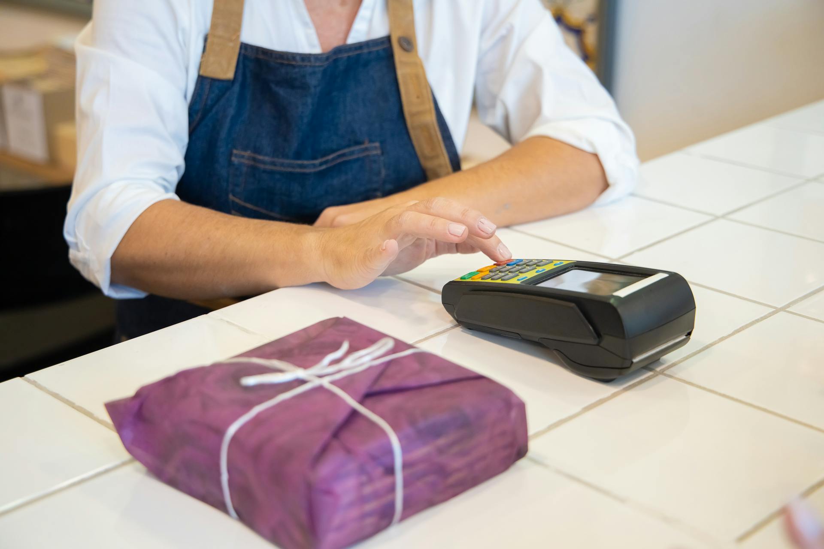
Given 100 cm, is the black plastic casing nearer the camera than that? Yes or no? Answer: Yes.
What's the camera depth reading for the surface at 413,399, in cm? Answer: 75.5
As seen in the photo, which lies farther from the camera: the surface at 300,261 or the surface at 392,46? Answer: surface at 392,46
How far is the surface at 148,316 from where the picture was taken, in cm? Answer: 129.4
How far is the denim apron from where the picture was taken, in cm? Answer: 120.3
